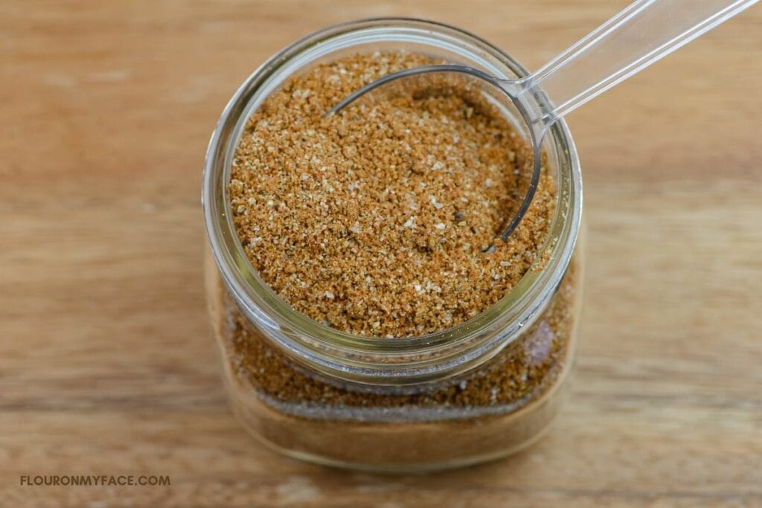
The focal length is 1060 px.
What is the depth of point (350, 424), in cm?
21.7
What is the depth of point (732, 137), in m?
0.255
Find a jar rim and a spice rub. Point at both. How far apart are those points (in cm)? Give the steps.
Jar rim: pixel (344, 343), depth ~ 18.5 cm
Spice rub: pixel (385, 201), depth ~ 19.0 cm
Difference across the image ~ 2.6 cm
Depth difference = 19.0 - 18.5 = 0.5 cm
Total distance = sqrt(difference across the image**2 + depth difference**2) = sqrt(2.6**2 + 0.5**2) = 2.6 cm
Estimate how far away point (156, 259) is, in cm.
25.5
